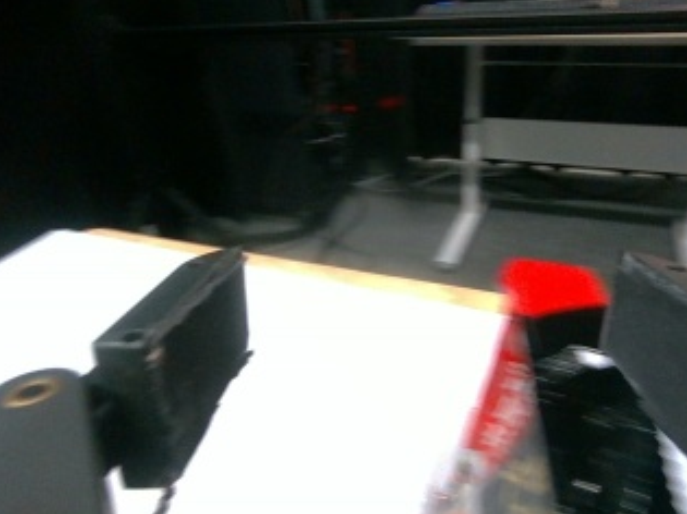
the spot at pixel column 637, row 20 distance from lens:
0.83 metres
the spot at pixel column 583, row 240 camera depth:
1.66 metres
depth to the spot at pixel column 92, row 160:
1.50 metres
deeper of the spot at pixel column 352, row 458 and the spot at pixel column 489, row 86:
the spot at pixel column 489, row 86
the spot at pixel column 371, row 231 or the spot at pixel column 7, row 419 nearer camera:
the spot at pixel column 7, row 419
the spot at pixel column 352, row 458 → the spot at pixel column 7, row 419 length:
0.31 metres
